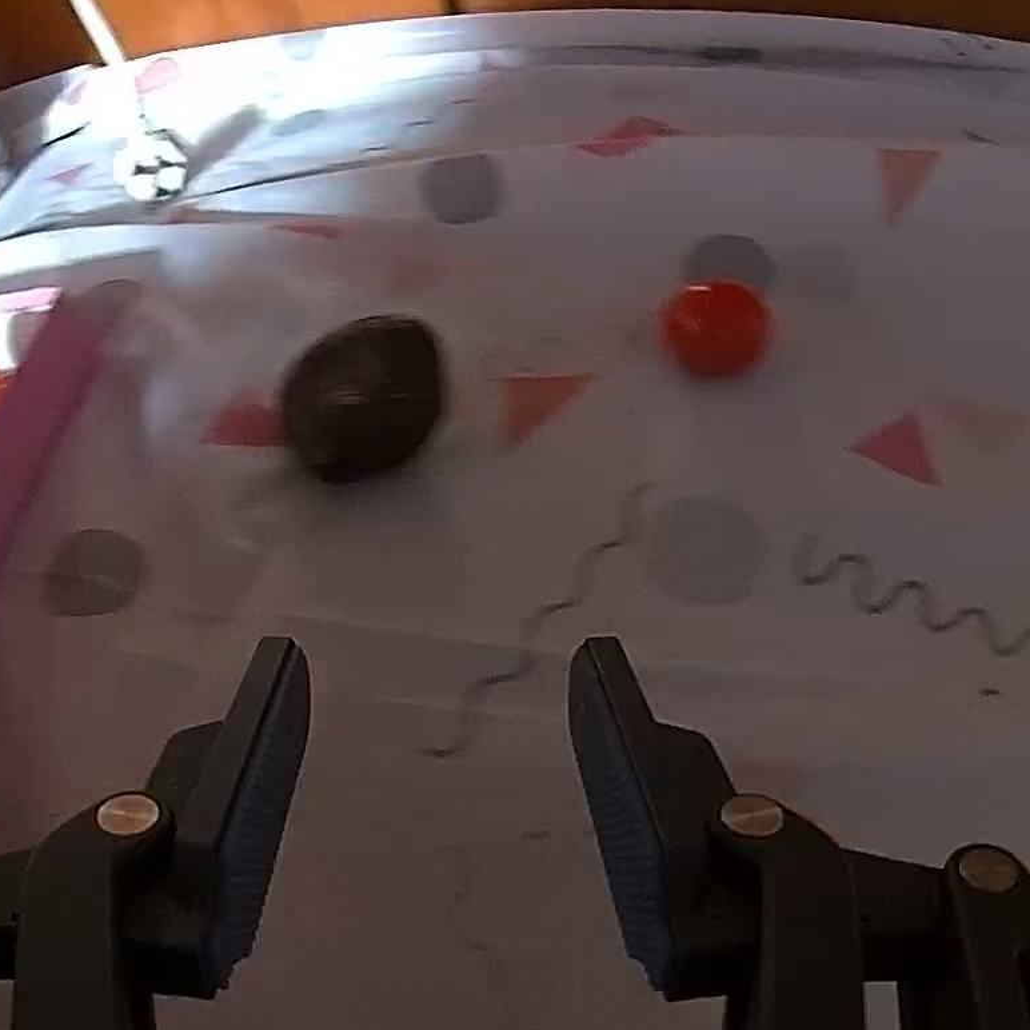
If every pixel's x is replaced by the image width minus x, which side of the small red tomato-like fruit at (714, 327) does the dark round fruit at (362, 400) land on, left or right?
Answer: right
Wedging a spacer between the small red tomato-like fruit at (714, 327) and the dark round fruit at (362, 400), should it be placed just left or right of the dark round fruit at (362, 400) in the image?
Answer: right
